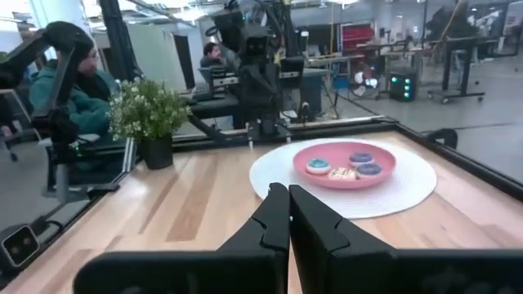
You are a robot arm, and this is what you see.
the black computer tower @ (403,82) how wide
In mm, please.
About 368 millimetres, judging by the image.
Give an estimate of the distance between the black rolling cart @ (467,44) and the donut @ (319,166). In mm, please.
My estimate is 4124 millimetres.
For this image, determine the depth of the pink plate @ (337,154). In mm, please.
582 millimetres from the camera.
